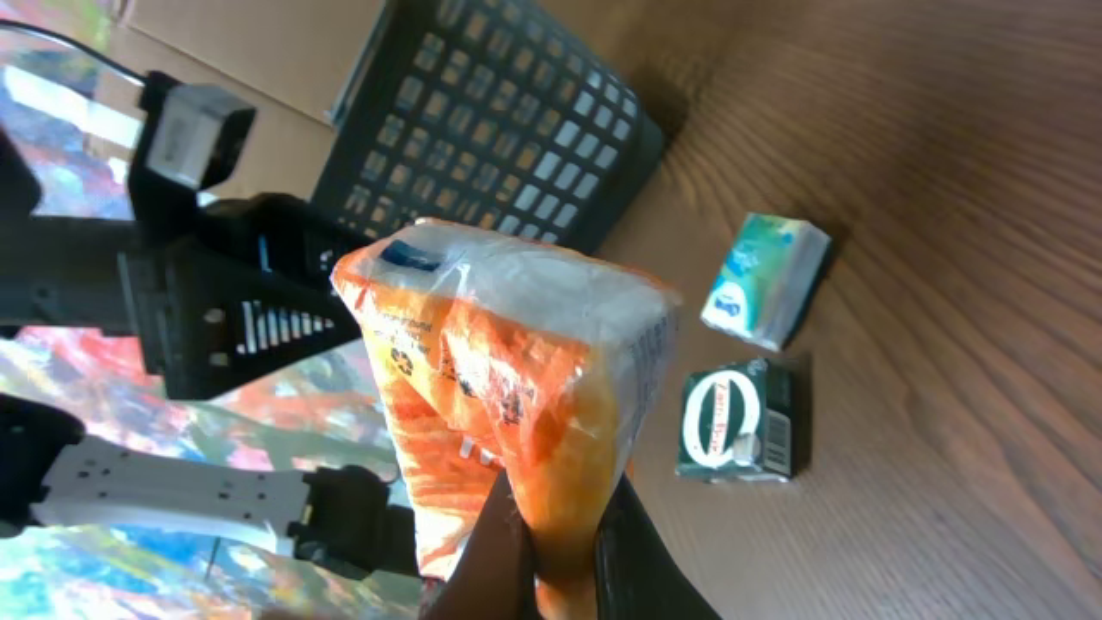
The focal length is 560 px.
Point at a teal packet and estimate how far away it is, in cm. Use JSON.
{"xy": [775, 259], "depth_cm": 31.6}
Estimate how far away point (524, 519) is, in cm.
7.5
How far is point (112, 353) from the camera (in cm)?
104.1
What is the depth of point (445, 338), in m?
0.084
